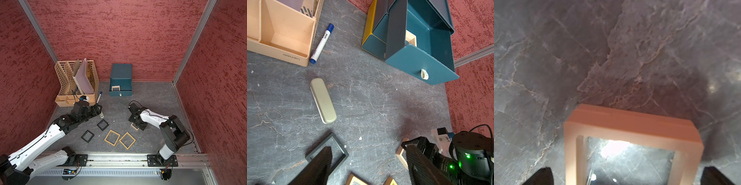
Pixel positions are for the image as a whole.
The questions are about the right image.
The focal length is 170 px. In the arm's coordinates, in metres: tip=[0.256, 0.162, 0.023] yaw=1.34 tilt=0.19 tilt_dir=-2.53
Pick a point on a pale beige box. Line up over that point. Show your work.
Pale beige box: at (631, 123)
Where the gripper would land: (628, 156)
Gap right in the image ≈ 0.003 m
Gap up in the image ≈ 0.032 m
Image right, in the arm's axes = (cos(yaw), sin(yaw)) = (cos(1.34), sin(1.34)) = (0.229, 0.973)
Image up, in the arm's axes = (-sin(yaw), cos(yaw)) = (-0.973, 0.229)
Move = gap right × image right + gap up × image up = 0.003 × (0.229, 0.973) + 0.032 × (-0.973, 0.229) = (-0.030, 0.010) m
Target = tip + move = (0.256, 0.162) + (-0.030, 0.010) = (0.226, 0.172) m
Distance to move = √((-0.030)² + 0.010²) = 0.032 m
Lined up before the move (within 0.02 m)? 0.032 ≥ 0.02, so no
